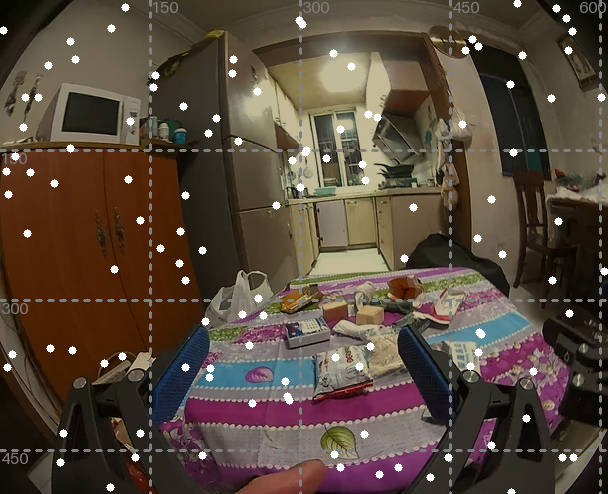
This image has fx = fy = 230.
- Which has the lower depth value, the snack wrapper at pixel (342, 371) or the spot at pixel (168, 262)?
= snack wrapper at pixel (342, 371)
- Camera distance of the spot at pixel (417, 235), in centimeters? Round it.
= 169
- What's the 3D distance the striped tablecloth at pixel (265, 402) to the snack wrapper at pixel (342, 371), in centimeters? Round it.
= 11
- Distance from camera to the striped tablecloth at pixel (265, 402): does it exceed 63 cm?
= No.
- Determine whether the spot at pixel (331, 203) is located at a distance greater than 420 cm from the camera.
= No.
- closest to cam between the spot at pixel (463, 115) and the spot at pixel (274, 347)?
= spot at pixel (274, 347)
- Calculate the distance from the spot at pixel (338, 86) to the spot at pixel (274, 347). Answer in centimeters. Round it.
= 327
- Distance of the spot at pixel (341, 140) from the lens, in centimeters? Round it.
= 343
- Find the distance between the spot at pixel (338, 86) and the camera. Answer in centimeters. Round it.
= 248
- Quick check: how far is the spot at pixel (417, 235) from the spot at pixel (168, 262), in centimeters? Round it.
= 169
